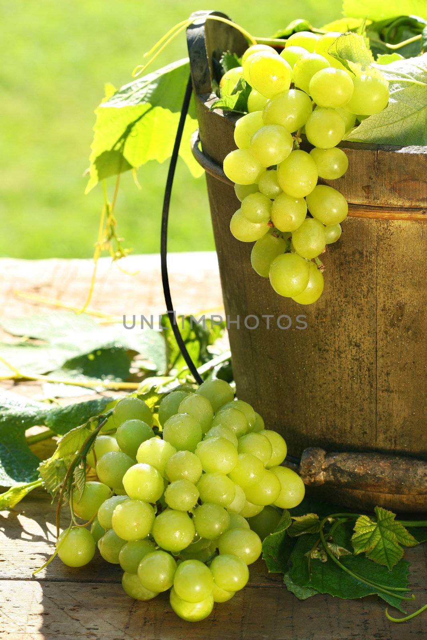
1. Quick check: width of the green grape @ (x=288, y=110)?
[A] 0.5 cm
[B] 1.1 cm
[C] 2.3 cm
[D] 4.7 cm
[C] 2.3 cm
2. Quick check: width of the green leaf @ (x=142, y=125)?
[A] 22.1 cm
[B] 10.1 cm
[B] 10.1 cm
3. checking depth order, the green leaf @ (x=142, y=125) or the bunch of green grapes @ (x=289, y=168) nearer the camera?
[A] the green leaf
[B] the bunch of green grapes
[B] the bunch of green grapes
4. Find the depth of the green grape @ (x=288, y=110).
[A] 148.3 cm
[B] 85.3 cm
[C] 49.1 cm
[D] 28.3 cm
[C] 49.1 cm
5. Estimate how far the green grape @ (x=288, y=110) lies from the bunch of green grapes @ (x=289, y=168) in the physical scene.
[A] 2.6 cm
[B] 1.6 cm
[A] 2.6 cm
